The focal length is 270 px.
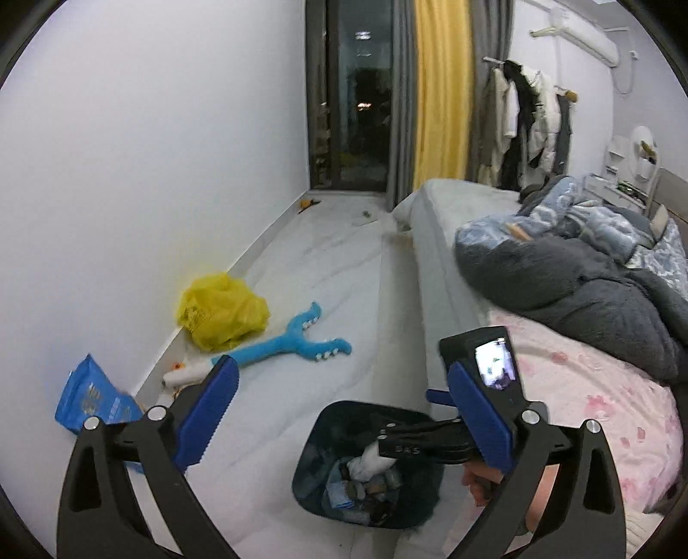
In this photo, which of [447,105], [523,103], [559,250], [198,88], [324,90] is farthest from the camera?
[324,90]

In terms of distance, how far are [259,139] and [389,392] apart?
4.511 feet

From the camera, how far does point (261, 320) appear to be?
0.919m

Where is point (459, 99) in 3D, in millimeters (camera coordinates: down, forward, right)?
(-1336, 1414, 843)

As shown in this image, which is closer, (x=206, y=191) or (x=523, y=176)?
(x=206, y=191)

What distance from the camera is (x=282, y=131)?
1.525 m

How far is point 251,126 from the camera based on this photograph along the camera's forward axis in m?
1.131

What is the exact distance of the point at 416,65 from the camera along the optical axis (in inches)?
51.55

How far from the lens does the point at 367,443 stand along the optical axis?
51.1cm

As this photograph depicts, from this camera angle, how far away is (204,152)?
835 mm

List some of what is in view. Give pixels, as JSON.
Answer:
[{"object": "bed", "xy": [581, 387]}]

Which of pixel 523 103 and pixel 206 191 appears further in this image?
pixel 523 103

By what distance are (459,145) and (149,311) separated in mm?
2062

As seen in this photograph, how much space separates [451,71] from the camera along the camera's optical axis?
1314 mm

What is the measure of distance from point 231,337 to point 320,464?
545mm

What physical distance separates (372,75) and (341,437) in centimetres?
243.4

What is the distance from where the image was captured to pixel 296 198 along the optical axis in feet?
6.569

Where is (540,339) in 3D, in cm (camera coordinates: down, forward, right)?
(8.0, 31.0, 29.8)
